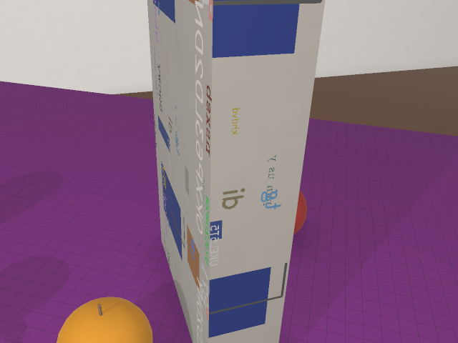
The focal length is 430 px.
<question>Quick one: depth of the spot at pixel (297, 104)?</question>
<answer>23.0 cm</answer>
<question>How far from the camera would you say the spot at pixel (44, 147) is?</question>
<answer>68.4 cm</answer>
<question>The spot at pixel (162, 169) is how far from the camera?</question>
<answer>40.6 cm</answer>
<question>Is the camera closer to the spot at pixel (215, 328) than to the spot at pixel (339, 102)? Reply YES or NO.</question>
<answer>YES</answer>
<question>Which is nearest the camera out of the spot at pixel (47, 76) and the spot at pixel (310, 196)?</question>
<answer>The spot at pixel (310, 196)</answer>
<question>how far apart the spot at pixel (310, 196) and the spot at pixel (44, 147)</question>
<answer>42.5 cm</answer>
<question>Work out how far the spot at pixel (297, 104) is from the spot at pixel (47, 76).</question>
<answer>303.8 cm</answer>
